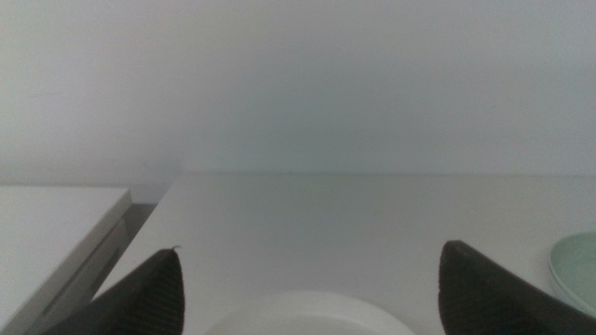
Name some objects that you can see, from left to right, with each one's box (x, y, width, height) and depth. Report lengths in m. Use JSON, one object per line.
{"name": "white plate", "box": [206, 291, 207, 44], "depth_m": 0.376}
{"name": "light green bowl", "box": [549, 233, 47, 84], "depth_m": 0.451}

